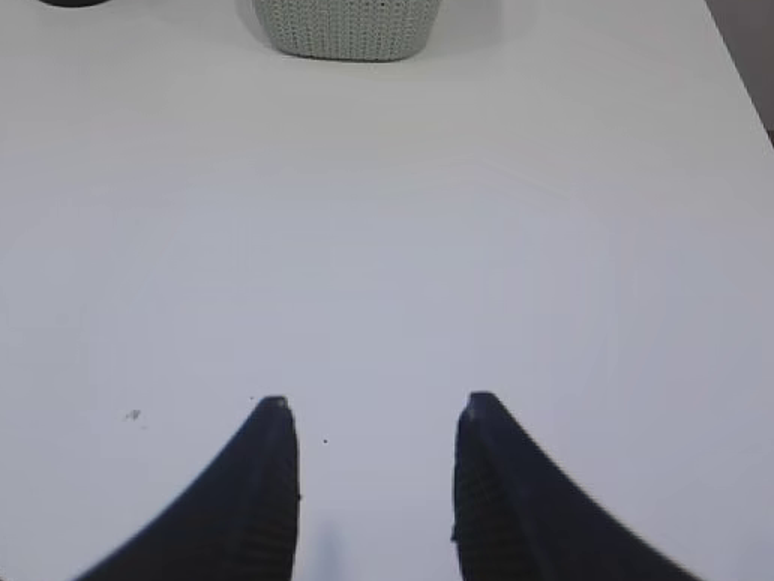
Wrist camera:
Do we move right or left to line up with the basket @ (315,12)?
Left.
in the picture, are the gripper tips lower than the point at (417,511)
No.
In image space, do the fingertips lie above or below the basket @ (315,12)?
Below.
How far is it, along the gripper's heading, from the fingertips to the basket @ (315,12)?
43.9 cm.
